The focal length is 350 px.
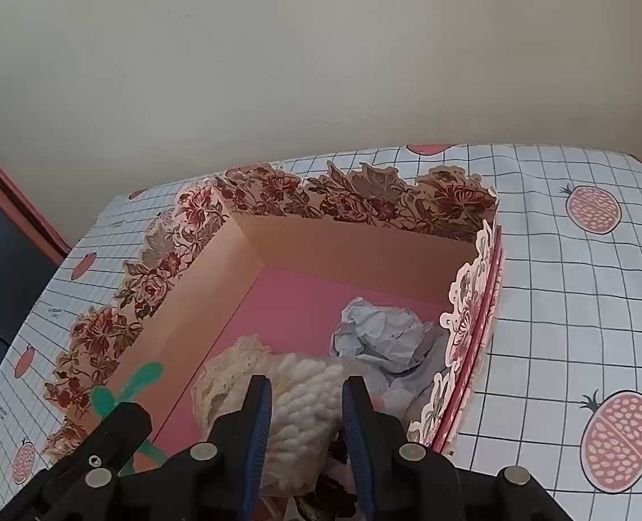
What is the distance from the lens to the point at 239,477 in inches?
2.61

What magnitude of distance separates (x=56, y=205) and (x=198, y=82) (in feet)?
3.257

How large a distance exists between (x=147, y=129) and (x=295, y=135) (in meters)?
0.333

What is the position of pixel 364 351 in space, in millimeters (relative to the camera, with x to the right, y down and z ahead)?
(26, 53, 201)

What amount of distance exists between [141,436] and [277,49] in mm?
487

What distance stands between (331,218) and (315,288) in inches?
3.29

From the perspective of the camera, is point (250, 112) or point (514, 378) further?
point (250, 112)

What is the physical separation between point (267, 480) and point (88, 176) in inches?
40.05

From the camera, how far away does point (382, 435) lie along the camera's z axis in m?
0.082

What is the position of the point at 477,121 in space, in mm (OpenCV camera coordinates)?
(211, -192, 415)

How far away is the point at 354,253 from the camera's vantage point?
0.876 ft

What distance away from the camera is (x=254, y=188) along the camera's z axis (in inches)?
10.39

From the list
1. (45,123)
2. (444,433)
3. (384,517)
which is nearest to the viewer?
(384,517)

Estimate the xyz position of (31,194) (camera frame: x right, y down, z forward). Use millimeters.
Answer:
(-1201, -317, 1082)

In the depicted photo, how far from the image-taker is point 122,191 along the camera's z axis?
33.01 inches

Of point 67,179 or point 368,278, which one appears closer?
point 368,278

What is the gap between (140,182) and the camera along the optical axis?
0.778m

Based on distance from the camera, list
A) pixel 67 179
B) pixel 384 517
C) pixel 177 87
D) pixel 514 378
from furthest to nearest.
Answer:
pixel 67 179, pixel 177 87, pixel 514 378, pixel 384 517

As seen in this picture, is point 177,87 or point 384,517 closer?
point 384,517

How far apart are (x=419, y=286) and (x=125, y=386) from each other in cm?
24.2

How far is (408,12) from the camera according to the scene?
33.7cm

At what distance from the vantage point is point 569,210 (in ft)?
0.895

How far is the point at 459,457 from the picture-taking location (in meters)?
0.180
